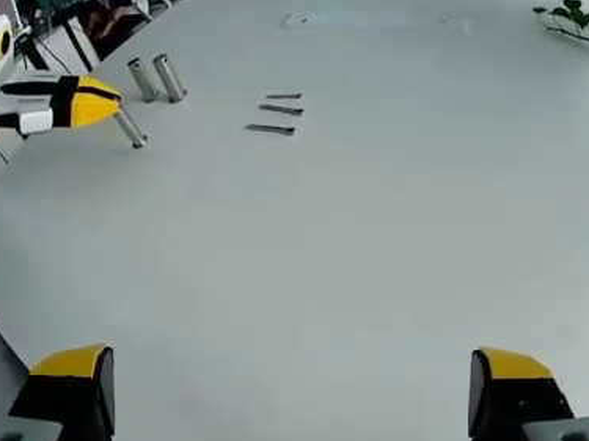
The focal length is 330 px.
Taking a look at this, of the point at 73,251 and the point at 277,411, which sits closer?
the point at 277,411

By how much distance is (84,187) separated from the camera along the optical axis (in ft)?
1.10

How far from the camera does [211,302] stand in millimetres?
222

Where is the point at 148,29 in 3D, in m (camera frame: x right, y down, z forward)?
(-0.361, -0.479, 0.672)

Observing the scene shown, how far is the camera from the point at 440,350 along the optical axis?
17.3cm

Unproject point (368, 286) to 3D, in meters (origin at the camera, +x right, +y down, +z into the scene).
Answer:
(0.048, 0.042, 0.207)

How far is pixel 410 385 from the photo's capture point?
166 millimetres

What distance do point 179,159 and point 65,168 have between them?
0.20m

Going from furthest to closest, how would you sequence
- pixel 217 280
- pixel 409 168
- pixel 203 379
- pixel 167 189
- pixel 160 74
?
pixel 160 74 → pixel 167 189 → pixel 409 168 → pixel 217 280 → pixel 203 379

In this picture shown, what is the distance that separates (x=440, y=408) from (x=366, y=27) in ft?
1.56

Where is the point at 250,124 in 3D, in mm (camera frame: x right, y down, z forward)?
(-45, -98, 329)

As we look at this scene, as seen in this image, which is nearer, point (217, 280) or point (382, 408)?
point (382, 408)

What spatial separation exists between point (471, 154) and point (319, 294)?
17.5 centimetres

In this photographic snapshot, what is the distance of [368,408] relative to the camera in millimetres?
163

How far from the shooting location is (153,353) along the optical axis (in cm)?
20.5

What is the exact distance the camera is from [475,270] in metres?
0.20

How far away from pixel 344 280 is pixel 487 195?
0.13 meters

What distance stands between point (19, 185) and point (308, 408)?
0.51 m

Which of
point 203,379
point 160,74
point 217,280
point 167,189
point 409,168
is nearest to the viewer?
point 203,379

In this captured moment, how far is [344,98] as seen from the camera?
1.067ft

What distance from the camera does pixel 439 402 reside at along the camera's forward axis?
15.6 cm

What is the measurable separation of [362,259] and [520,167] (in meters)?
0.16

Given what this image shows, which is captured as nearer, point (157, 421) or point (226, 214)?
point (157, 421)
